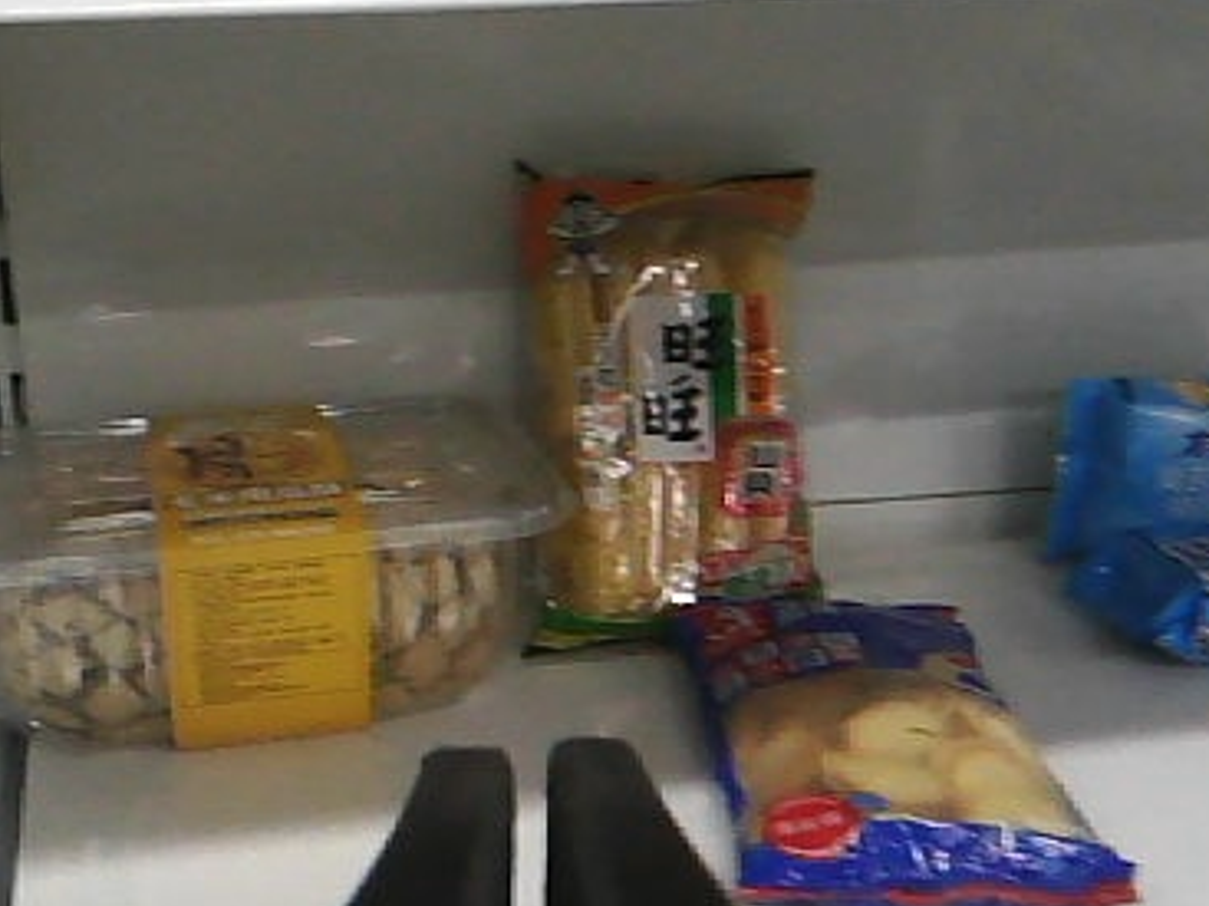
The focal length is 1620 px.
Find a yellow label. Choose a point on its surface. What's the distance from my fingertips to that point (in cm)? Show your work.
Where the fingertips would meet: at (518, 861), depth ≈ 12.0 cm
Yellow label: at (268, 545), depth ≈ 57.1 cm
Forward = object depth - fingertip depth = 57.1 - 12.0 = 45.1 cm
Right of the fingertips ≈ -8.8 cm
Down from the fingertips ≈ 0.1 cm
Distance = sqrt(forward^2 + right^2 + down^2) = sqrt(45.1^2 + (-8.8)^2 + 0.1^2) = 46.0 cm
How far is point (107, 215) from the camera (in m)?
0.68
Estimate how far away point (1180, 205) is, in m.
0.78
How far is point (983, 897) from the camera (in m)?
0.48
